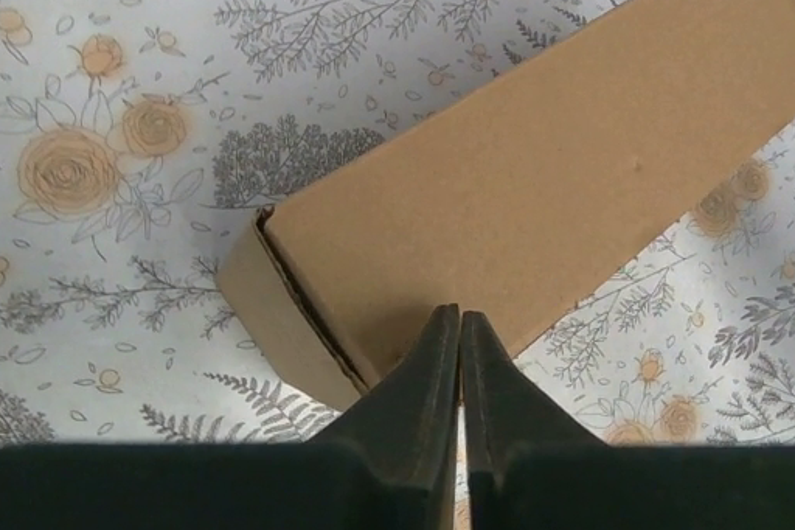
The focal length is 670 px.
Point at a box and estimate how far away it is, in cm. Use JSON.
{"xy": [472, 216], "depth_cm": 16.1}
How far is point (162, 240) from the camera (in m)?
0.31
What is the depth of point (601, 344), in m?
0.39
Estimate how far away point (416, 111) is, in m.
0.36
